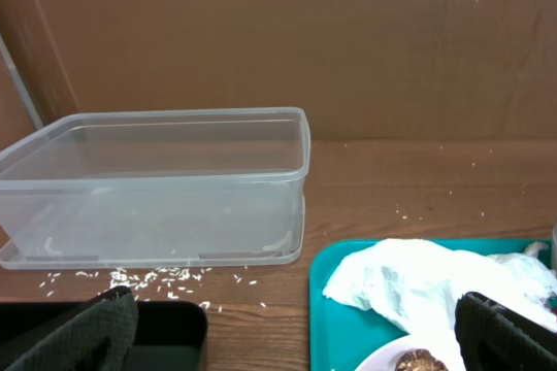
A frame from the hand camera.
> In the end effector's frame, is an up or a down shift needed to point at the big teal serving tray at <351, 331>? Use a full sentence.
For pointing at the big teal serving tray at <351, 331>, the required vertical shift in the gripper's own frame is down.
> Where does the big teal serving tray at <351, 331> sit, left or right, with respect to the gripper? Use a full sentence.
Relative to my fingers, the big teal serving tray is on my right.
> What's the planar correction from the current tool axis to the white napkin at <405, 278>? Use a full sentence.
Aligning the claw with the white napkin at <405, 278> in the gripper's frame takes 8.5 centimeters to the right and 10.9 centimeters down.
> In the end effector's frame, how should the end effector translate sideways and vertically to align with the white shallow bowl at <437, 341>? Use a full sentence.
In the tool frame, pointing the fingers straight at the white shallow bowl at <437, 341> calls for a shift of 10.1 centimeters to the right and 13.5 centimeters down.
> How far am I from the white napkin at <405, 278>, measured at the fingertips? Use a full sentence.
From the fingertips, the distance to the white napkin at <405, 278> comes to 19.3 centimeters.
